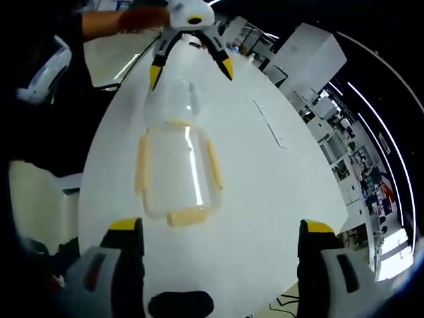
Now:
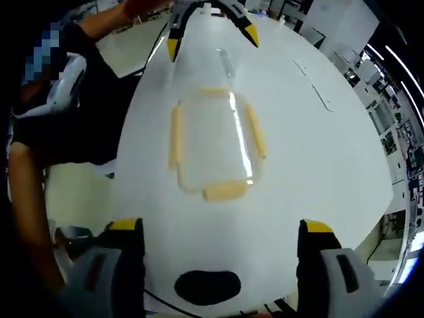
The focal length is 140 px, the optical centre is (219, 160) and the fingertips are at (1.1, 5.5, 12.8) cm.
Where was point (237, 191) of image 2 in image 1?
[198, 217]
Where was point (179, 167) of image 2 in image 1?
[145, 193]
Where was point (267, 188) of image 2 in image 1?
[224, 215]
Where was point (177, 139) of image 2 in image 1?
[144, 166]
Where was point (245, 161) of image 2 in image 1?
[204, 191]
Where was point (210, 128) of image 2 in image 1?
[174, 159]
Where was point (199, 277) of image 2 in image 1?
[171, 298]
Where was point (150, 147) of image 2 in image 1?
[118, 170]
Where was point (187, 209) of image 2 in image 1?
[154, 233]
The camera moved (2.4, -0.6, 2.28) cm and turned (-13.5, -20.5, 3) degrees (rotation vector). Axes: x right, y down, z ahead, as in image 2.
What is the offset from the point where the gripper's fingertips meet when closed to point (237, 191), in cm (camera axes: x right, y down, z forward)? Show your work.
Match in image 1: (198, 217)
Lens distortion: too large to triangulate
Depth by eye ~ 21.7 cm
Right of the camera = (x - centre x) * depth / focal length = (237 - 219) * 21.7 / 140 = 2.8 cm
Down from the camera = (y - centre y) * depth / focal length = (191 - 160) * 21.7 / 140 = 4.8 cm
From the fingertips = (right, down, depth) - fingertips = (2.8, 4.8, 21.7) - (1.1, 5.5, 12.8) = (1.7, -0.7, 8.9) cm
If I closed now, would that point be between the fingertips? no
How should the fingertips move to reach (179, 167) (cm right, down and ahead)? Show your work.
Match in image 1: (145, 193)
Lens distortion: too large to triangulate
Depth by eye ~ 22.1 cm
Right of the camera = (x - centre x) * depth / focal length = (179 - 219) * 22.1 / 140 = -6.3 cm
Down from the camera = (y - centre y) * depth / focal length = (167 - 160) * 22.1 / 140 = 1.1 cm
From the fingertips = (right, down, depth) - fingertips = (-6.3, 1.1, 22.1) - (1.1, 5.5, 12.8) = (-7.4, -4.4, 9.3) cm
If I closed now, would that point be between the fingertips? no
